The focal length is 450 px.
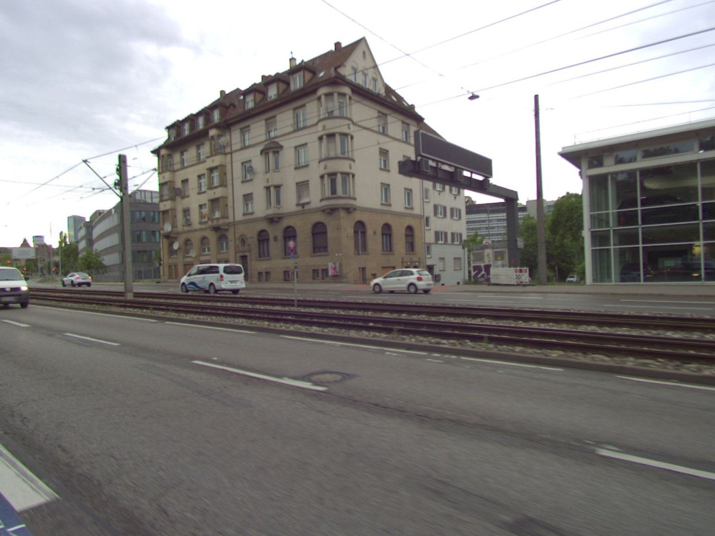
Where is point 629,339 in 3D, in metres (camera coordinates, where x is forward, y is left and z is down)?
(8.34, -4.88, 1.25)

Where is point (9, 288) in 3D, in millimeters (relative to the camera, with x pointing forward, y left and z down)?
(20619, 16584, 937)

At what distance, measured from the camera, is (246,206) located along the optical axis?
44.5 metres

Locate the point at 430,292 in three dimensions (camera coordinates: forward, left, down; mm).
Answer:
(24725, -3984, 1328)

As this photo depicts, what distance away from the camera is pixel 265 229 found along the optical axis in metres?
42.0

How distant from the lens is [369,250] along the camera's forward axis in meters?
39.6

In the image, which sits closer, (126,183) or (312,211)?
(126,183)

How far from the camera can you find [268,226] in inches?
1645

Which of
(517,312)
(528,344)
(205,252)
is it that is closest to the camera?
(528,344)

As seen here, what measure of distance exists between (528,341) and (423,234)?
1545 inches

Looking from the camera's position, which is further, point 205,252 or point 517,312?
point 205,252

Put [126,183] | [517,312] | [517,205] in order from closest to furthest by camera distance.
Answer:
[517,312]
[126,183]
[517,205]

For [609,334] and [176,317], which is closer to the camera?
[609,334]

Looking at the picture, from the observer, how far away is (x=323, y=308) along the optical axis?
16.4 meters

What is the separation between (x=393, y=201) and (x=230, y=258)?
17327mm

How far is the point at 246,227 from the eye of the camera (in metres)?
43.7

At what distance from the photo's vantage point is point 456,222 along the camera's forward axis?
53.8 m

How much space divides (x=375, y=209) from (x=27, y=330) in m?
31.1

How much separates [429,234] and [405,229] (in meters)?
4.68

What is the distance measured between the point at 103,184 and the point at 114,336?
1533 centimetres

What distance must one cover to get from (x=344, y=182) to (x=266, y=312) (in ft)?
78.4

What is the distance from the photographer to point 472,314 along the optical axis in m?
12.8

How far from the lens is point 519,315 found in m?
12.0
